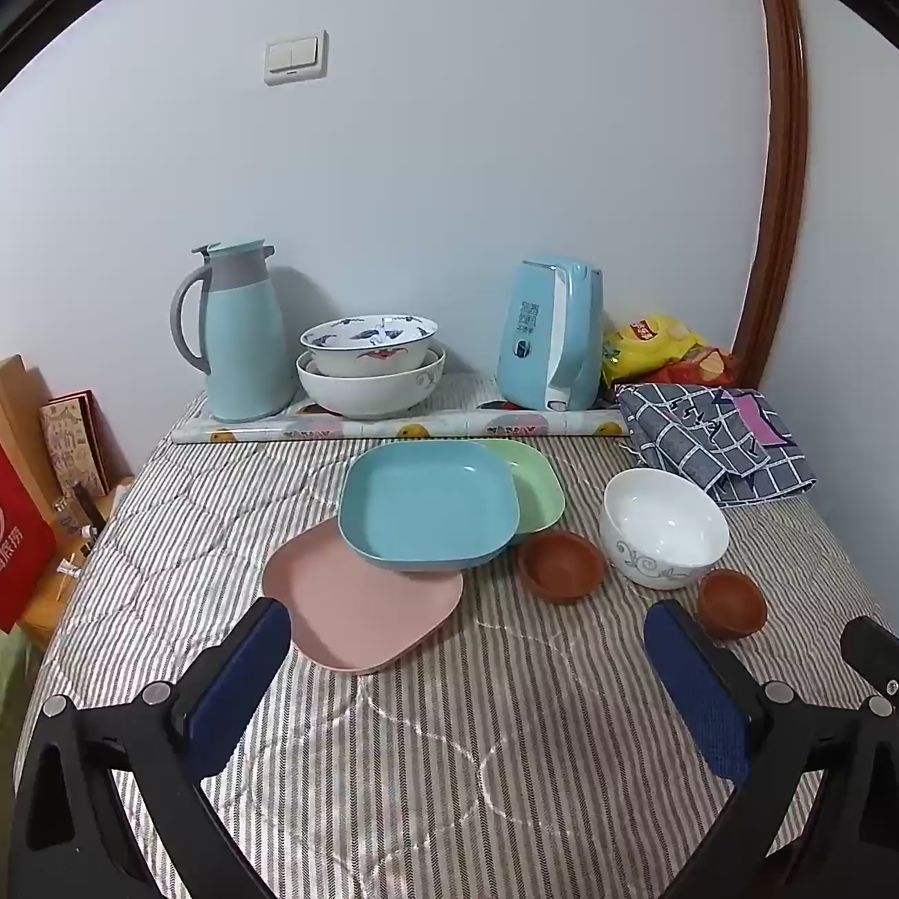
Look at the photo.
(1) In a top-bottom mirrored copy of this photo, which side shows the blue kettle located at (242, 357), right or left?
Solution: left
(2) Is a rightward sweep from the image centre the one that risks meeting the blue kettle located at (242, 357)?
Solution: no
